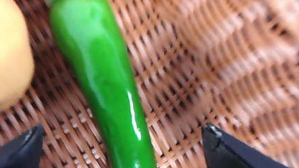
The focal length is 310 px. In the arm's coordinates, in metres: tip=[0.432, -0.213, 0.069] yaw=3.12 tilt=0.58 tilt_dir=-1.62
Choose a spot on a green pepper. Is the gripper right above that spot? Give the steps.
Green pepper: at (108, 113)
Going straight down, the gripper lands at: (123, 135)
Error right in the image: about -0.006 m
Error up in the image: about 0.011 m
Image right, in the arm's axes = (cos(yaw), sin(yaw)) = (cos(3.12), sin(3.12)) = (-1.000, 0.022)
Image up, in the arm's axes = (-sin(yaw), cos(yaw)) = (-0.022, -1.000)
Move = error right * image right + error up * image up = -0.006 * (-1.000, 0.022) + 0.011 * (-0.022, -1.000) = (0.006, -0.011) m
Goal = tip + move = (0.432, -0.213) + (0.006, -0.011) = (0.438, -0.224) m
Distance to move = sqrt(0.006^2 + (-0.011)^2) = 0.013 m
Lined up (within 0.02 m)? 0.013 < 0.02, so yes
